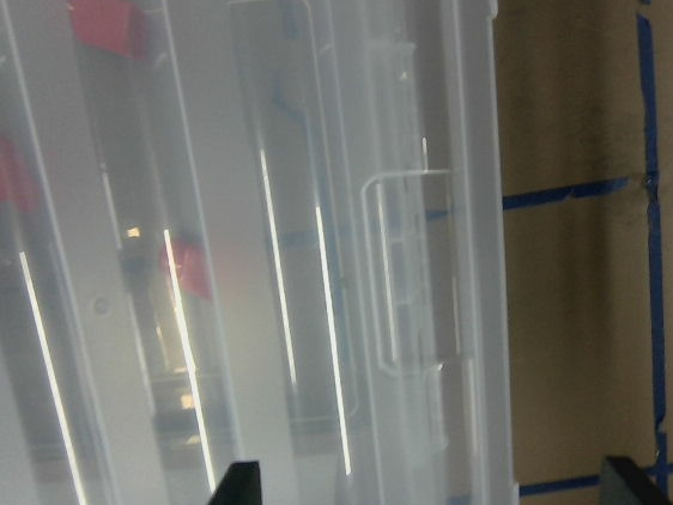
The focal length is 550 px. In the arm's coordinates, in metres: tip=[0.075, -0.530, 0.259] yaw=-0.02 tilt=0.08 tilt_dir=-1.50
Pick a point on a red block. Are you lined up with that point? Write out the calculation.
Red block: pixel (19, 189)
Spot straight below the gripper: (400, 289)
Error right in the picture: about -0.183 m
Error up in the picture: about 0.081 m
Picture right, in the arm's axes = (cos(yaw), sin(yaw)) = (cos(-0.02), sin(-0.02)) = (1.000, -0.020)
Picture up, in the arm's axes = (-sin(yaw), cos(yaw)) = (0.020, 1.000)
Move = error right * picture right + error up * picture up = -0.183 * (1.000, -0.020) + 0.081 * (0.020, 1.000) = (-0.181, 0.085) m
Goal = tip + move = (0.075, -0.530) + (-0.181, 0.085) = (-0.106, -0.445) m
Length of the move = sqrt((-0.181)^2 + 0.085^2) = 0.200 m
Lined up (within 0.02 m)? 0.200 >= 0.02, so no
